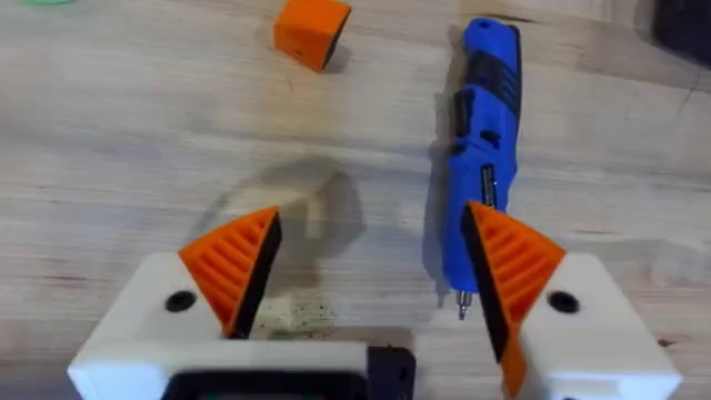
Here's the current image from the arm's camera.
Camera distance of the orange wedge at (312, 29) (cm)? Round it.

23 cm.

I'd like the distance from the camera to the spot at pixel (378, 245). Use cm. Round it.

32 cm.

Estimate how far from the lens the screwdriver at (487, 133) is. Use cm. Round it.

30 cm.

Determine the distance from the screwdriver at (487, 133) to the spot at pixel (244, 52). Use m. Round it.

0.19 m.

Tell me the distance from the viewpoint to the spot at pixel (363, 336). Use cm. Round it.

32 cm.

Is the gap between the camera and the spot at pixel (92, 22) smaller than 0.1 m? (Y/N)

N.

